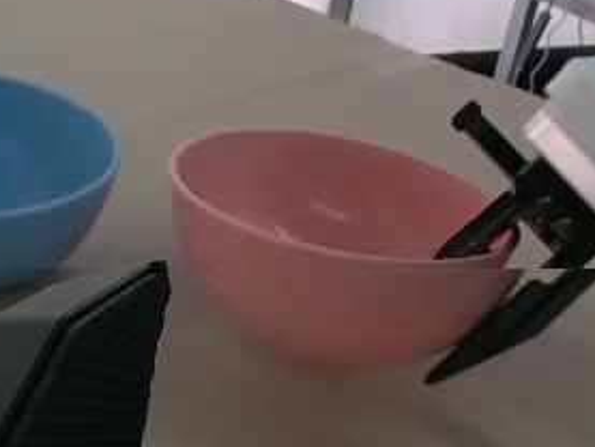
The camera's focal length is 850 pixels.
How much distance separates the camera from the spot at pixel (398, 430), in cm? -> About 30.5cm.
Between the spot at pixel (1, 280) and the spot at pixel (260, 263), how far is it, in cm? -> About 10.6cm.
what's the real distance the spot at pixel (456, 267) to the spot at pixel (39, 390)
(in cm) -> About 21.8cm.
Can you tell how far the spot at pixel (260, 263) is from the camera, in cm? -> About 28.0cm.
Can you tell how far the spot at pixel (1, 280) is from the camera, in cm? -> About 32.2cm.
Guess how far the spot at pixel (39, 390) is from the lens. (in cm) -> About 7.1cm.
